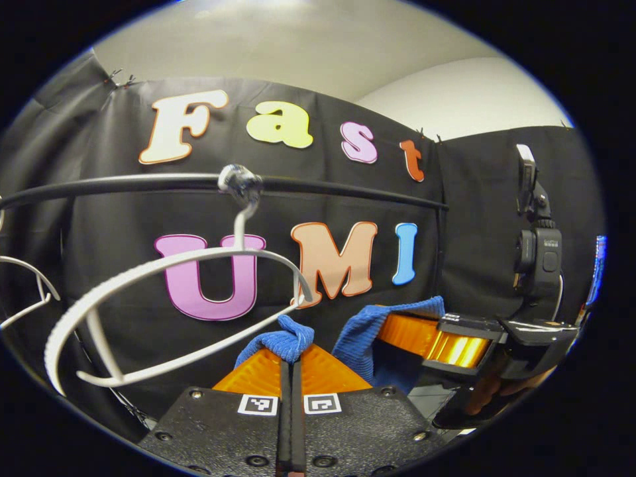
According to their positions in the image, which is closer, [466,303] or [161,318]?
[161,318]

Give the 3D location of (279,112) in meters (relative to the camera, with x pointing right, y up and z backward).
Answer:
(-0.123, 0.520, -0.637)

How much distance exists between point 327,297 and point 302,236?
0.23m

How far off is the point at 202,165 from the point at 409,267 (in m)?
0.84

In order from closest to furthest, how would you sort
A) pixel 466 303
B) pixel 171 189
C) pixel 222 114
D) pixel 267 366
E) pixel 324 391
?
pixel 324 391
pixel 267 366
pixel 171 189
pixel 222 114
pixel 466 303

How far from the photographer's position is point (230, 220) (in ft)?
1.77

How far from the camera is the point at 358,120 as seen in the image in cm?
79.0

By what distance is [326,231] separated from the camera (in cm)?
64.7

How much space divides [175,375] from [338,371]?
2.210ft

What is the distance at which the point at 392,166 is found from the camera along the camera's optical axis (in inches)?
32.77

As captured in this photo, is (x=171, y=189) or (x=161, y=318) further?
(x=161, y=318)

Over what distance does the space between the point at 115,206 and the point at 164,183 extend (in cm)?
49.7

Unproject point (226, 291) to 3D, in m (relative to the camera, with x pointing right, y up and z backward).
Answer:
(-0.247, -0.164, -0.521)

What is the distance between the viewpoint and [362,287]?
2.291ft

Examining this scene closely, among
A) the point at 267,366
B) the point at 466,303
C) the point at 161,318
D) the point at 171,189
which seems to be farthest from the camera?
the point at 466,303

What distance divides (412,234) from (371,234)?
216 mm

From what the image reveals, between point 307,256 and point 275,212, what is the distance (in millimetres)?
172

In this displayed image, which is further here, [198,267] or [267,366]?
[198,267]

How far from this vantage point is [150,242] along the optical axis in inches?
17.31

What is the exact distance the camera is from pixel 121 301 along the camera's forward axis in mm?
370

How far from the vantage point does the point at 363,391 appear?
65mm

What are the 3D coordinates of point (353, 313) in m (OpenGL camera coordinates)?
(0.129, -0.292, -0.685)

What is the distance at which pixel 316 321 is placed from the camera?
62.5 centimetres
